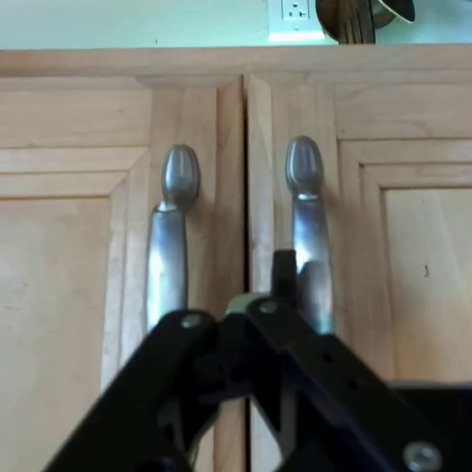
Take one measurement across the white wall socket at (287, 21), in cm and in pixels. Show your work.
Actual size ≈ 6.2 cm
Edge pixels: (269, 21), (318, 21)
Size in pixels = 318 - 269 = 49 px
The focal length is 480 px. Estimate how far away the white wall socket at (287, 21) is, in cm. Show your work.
Depth = focal length × actual size / size in pixels = 480 × 6.2 / 49 = 60.7 cm
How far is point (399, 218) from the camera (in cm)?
21.0
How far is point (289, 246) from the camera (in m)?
0.19
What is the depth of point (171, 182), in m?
0.20
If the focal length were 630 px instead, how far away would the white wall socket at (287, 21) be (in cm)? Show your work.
Depth = focal length × actual size / size in pixels = 630 × 6.2 / 49 = 79.7 cm
